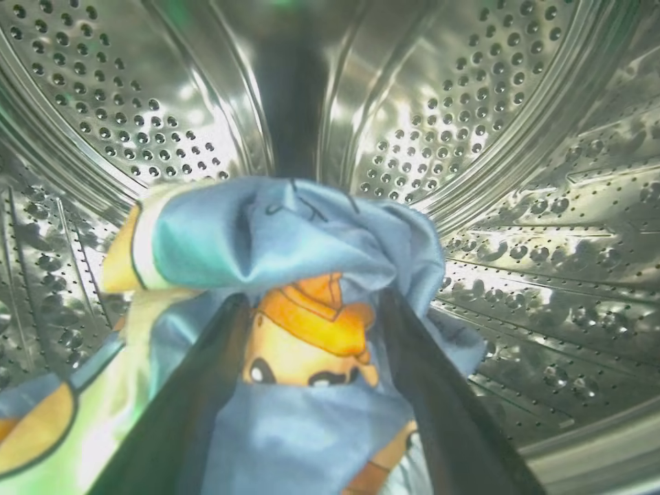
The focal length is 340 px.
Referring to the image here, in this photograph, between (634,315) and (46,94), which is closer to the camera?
(634,315)

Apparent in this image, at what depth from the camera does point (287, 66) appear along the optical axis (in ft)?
0.88

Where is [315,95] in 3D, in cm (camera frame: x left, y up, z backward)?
(1.2, 12.5, -28.3)

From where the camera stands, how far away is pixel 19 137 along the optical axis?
275mm

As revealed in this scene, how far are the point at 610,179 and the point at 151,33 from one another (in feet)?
1.19

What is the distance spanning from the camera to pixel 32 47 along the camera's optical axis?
0.26 metres

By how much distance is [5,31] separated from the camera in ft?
0.82

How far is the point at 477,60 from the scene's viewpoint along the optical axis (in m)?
0.29

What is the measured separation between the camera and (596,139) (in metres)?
0.27

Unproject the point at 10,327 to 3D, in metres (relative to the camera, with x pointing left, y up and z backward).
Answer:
(0.201, -0.050, -0.198)

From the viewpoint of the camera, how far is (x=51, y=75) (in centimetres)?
27.2

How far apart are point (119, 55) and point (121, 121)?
54 mm

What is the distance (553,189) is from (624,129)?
0.06 meters

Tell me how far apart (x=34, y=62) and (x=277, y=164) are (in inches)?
8.37

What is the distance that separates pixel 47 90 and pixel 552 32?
0.42m

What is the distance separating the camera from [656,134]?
223mm

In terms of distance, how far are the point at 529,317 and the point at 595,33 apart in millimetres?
235

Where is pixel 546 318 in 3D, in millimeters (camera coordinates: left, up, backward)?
(-153, -50, -235)

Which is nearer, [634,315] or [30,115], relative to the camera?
[634,315]

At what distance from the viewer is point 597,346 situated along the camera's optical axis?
201mm

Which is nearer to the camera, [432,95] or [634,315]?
[634,315]
